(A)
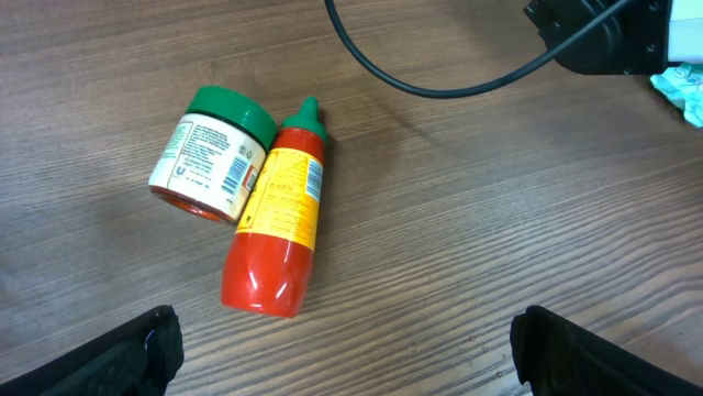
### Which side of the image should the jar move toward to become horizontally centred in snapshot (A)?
Right.

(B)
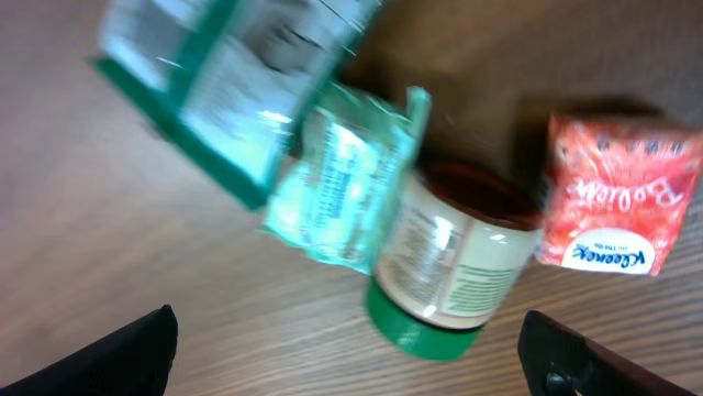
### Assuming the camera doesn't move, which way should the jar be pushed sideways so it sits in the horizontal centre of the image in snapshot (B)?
Left.

